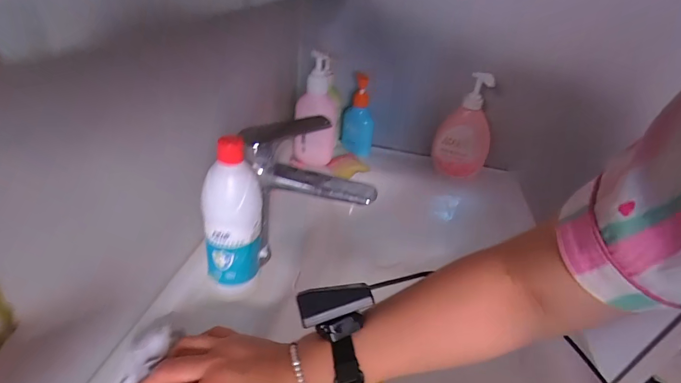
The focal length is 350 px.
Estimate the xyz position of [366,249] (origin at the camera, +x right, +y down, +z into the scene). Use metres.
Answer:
(0.054, 0.123, 0.745)

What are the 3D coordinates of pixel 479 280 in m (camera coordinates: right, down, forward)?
(0.128, 0.082, 0.326)

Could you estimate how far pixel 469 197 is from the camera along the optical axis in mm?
739

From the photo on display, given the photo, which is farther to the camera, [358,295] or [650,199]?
[358,295]

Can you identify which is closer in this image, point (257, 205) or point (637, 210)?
point (637, 210)

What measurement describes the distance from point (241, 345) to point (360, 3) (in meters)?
0.607

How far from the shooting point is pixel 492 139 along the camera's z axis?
27.74 inches

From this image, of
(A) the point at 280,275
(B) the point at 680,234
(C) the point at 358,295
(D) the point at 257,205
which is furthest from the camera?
(A) the point at 280,275

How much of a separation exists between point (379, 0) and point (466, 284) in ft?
1.747

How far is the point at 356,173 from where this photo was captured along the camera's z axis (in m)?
0.735

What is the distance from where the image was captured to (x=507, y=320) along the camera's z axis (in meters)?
0.315

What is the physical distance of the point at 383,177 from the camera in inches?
29.02

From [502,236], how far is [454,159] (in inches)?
7.44

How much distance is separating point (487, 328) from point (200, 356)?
10.34 inches

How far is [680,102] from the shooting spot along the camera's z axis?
0.716 ft

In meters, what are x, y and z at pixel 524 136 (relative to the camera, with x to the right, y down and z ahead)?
(0.374, -0.112, 0.717)

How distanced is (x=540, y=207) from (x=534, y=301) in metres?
0.480

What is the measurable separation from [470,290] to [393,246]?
0.417m

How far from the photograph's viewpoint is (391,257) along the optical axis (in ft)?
2.443

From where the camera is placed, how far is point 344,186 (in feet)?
1.333

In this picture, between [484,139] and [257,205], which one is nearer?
[257,205]

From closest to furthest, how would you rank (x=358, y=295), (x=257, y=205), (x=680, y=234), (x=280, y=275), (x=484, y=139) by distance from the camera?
(x=680, y=234), (x=358, y=295), (x=257, y=205), (x=280, y=275), (x=484, y=139)

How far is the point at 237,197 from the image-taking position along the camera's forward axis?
1.206ft
